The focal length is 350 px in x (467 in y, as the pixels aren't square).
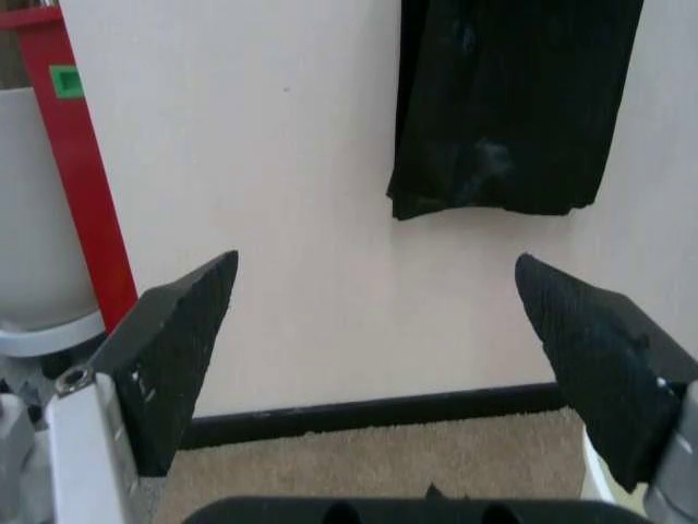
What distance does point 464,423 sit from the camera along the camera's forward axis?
2.333ft

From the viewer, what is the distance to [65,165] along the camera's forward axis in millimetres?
645

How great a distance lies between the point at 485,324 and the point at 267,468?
0.452 m

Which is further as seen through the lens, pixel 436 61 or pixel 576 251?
pixel 576 251

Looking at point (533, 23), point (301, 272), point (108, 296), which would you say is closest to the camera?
point (533, 23)

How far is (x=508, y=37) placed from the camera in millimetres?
435

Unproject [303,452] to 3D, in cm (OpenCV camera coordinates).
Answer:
(-8.9, 26.8, 67.8)

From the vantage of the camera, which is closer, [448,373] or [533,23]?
[533,23]

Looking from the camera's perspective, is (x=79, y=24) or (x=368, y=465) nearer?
(x=79, y=24)

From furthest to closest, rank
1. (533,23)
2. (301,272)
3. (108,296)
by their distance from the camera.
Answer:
(108,296), (301,272), (533,23)

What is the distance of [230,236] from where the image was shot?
55.8 cm

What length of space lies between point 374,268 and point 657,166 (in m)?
0.470

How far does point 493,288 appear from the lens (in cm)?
62.4

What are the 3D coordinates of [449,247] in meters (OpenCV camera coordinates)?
(0.166, -0.024, 0.590)

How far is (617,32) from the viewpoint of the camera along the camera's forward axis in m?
0.430

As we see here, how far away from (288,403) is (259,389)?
6.1 centimetres

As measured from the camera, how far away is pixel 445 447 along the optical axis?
0.673m

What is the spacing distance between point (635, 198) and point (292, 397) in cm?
65.1

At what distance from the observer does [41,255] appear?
727 millimetres

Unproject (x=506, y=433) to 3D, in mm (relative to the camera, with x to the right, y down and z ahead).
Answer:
(306, 245, 689)

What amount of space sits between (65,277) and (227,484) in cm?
51.0

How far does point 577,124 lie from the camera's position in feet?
1.548

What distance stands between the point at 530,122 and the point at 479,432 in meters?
0.448
